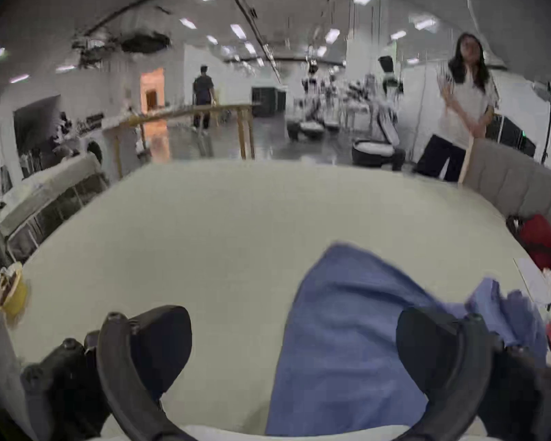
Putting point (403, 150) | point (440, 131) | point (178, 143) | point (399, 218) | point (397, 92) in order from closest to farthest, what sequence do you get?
point (399, 218)
point (440, 131)
point (397, 92)
point (403, 150)
point (178, 143)

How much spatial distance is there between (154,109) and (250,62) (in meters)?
3.840

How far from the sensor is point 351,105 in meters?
3.217

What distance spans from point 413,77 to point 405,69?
397mm

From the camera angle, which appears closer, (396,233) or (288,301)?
(288,301)

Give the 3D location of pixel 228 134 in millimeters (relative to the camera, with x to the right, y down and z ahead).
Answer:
(-1219, -2163, 4537)

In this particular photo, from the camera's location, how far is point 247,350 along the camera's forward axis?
9.31 inches

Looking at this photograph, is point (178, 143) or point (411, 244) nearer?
point (411, 244)

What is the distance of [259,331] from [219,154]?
308.3 cm

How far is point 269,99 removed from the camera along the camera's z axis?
6357 mm

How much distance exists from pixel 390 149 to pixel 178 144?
4.150 meters

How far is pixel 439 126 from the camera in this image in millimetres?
895

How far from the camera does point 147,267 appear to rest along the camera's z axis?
0.363 metres

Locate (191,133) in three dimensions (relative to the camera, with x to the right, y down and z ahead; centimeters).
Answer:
(-248.5, -247.9, 499.5)

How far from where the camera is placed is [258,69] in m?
5.734

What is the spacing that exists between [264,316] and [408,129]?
3.916 metres

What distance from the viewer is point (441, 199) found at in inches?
25.55

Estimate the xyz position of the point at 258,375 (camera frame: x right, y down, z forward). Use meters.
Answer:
(-0.028, 0.205, 0.206)

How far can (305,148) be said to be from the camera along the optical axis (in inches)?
125.53

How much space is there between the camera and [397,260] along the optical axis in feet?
1.228

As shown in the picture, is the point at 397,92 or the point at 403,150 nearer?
the point at 397,92

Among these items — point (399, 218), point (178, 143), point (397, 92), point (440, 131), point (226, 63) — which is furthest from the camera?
point (226, 63)

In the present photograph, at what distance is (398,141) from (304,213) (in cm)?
238.2
